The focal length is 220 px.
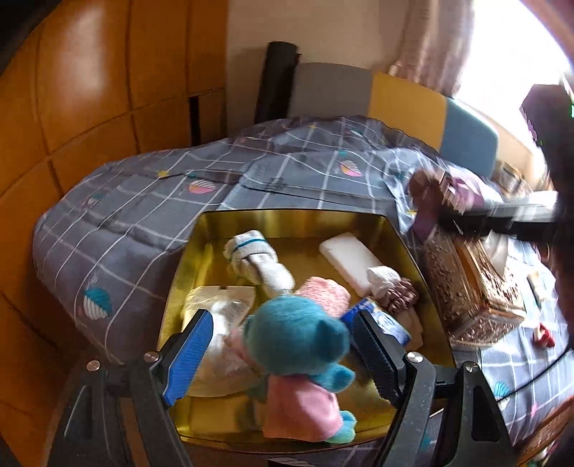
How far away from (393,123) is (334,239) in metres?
0.868

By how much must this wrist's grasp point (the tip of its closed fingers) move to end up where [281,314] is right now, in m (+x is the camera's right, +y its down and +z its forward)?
(0.000, 0.007, 0.010)

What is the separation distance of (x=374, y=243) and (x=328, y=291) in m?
0.155

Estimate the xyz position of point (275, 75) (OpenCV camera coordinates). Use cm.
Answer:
(-3.4, -91.5, 88.3)

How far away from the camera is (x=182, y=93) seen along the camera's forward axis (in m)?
0.804

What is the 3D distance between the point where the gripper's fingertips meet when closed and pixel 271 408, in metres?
0.083

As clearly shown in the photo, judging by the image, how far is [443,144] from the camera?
29.65 inches

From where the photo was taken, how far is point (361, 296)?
26.0 cm

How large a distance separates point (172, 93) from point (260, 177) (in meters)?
0.799

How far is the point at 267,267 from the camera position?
22.1 centimetres

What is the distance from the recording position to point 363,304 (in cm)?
22.7

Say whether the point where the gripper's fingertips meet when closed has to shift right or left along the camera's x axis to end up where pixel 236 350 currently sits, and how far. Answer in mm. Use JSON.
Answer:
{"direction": "left", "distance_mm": 41}

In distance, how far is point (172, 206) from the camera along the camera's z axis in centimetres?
39.5

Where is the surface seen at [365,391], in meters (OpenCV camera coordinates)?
(0.085, 0.144, 0.182)

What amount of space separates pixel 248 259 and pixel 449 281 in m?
0.246

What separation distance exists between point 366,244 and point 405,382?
290 mm

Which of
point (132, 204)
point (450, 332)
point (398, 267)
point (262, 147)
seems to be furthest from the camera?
point (262, 147)

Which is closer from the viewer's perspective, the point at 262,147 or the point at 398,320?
the point at 398,320

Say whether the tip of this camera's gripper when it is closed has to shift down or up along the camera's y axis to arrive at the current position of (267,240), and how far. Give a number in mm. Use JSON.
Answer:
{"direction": "up", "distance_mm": 51}

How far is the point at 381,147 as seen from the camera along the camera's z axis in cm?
68.6

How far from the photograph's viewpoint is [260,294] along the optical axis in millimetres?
240

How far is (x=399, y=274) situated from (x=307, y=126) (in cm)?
63.9

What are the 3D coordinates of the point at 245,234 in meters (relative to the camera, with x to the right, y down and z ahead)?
(-0.048, -0.021, 0.283)

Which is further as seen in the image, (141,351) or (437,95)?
(437,95)

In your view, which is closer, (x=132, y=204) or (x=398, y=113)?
(x=132, y=204)

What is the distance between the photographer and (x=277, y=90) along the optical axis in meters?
0.926

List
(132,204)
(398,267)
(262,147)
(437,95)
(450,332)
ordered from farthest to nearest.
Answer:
(437,95), (262,147), (132,204), (398,267), (450,332)
